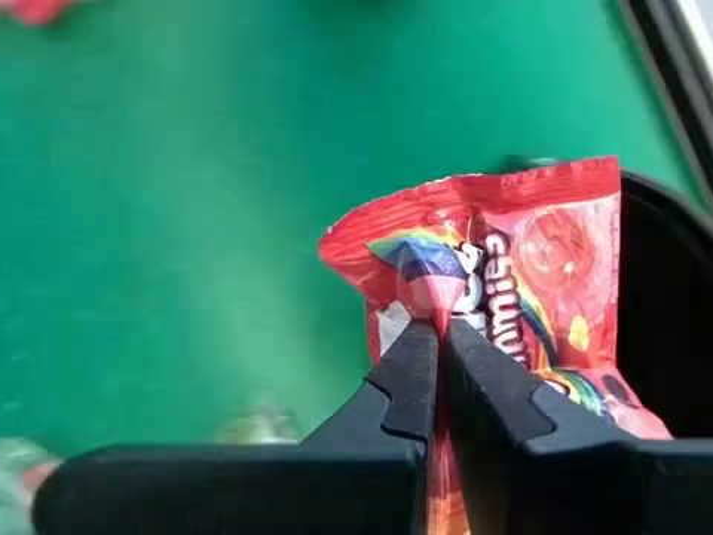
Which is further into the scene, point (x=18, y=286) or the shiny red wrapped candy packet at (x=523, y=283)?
point (x=18, y=286)

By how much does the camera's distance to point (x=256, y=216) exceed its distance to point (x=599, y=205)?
17.4 cm

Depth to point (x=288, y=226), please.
28.6 cm

